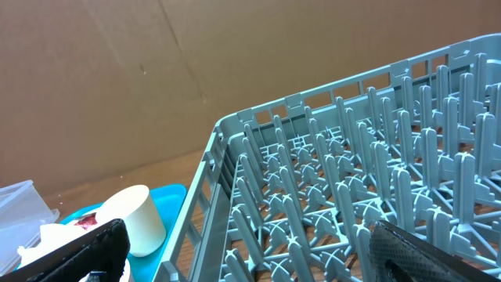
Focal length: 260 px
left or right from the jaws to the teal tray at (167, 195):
Left
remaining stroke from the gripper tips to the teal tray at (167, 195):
13 in
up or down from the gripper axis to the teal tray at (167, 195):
Down
